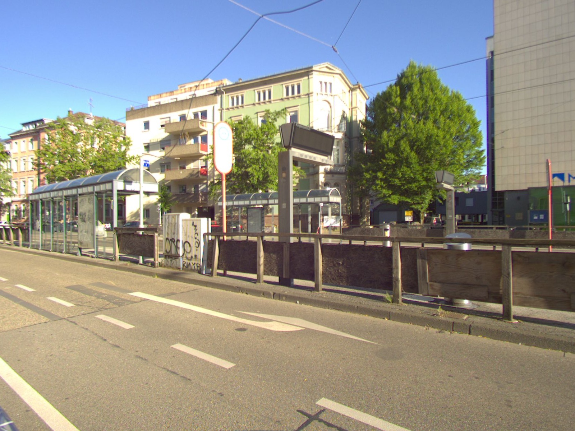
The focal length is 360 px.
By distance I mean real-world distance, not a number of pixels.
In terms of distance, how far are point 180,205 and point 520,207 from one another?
35.0 metres

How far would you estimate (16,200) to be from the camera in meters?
56.9

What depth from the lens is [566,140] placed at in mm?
32240

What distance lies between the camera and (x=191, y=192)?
4181 centimetres

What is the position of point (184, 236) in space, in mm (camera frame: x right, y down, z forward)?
(-2652, 530, 8999)

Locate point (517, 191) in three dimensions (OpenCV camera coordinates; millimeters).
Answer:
(21002, -2120, 34563)

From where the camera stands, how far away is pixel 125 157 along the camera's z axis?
45.9 meters

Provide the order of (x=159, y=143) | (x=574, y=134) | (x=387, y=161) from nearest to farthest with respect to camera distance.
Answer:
(x=387, y=161)
(x=574, y=134)
(x=159, y=143)

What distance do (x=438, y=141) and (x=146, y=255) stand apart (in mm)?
25083

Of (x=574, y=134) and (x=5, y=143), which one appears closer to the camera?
(x=574, y=134)

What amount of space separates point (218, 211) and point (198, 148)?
7.28 meters

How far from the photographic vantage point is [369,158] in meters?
37.0

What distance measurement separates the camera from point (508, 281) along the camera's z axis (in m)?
4.81

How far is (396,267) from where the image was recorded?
224 inches

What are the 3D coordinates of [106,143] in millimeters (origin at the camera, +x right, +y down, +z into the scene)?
(-24393, -9477, 46535)

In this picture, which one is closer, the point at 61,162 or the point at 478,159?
the point at 478,159

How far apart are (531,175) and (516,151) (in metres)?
2.45

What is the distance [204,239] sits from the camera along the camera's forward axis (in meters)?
8.63

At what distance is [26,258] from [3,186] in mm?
49907

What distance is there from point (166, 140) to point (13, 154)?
113 feet

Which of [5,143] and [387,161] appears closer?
[387,161]

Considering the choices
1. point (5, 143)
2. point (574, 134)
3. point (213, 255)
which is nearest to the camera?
point (213, 255)

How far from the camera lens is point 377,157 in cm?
3173
